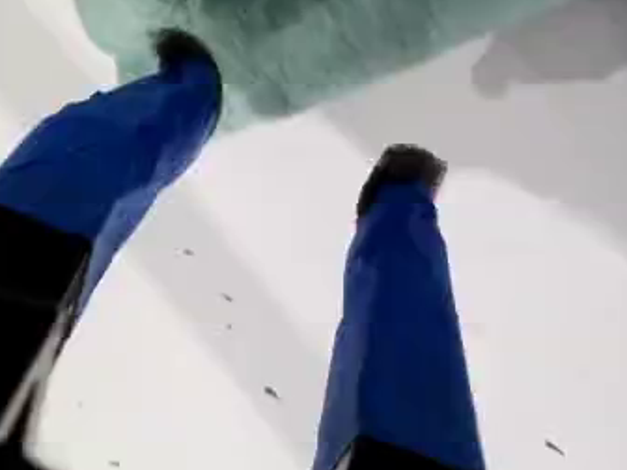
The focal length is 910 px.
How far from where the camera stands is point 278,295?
0.24m

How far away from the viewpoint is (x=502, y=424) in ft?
0.70

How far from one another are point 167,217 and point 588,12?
5.09 inches

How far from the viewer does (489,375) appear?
20.7 cm

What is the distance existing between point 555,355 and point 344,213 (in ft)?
0.18

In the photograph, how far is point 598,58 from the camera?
0.15m

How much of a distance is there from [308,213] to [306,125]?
0.02 m

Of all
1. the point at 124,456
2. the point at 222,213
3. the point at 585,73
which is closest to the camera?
the point at 585,73

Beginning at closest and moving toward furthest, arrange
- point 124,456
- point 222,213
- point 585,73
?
point 585,73, point 222,213, point 124,456

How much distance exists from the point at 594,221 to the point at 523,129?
22mm

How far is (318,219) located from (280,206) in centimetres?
1.1

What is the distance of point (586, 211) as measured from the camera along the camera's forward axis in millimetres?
171

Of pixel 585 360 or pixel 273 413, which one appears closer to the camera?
pixel 585 360

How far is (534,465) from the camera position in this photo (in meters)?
0.21

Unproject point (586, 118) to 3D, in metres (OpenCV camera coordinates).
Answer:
(0.049, -0.021, 0.162)

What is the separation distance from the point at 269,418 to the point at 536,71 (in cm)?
14.4

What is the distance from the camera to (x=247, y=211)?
0.739 feet

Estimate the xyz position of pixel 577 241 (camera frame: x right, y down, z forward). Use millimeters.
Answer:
(51, 1, 176)

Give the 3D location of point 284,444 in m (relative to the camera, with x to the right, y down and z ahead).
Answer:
(-0.009, 0.062, 0.270)

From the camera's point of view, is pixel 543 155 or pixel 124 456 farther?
pixel 124 456

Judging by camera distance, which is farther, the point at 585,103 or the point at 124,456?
the point at 124,456

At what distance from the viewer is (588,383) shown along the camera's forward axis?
0.19 meters

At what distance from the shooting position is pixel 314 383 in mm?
247
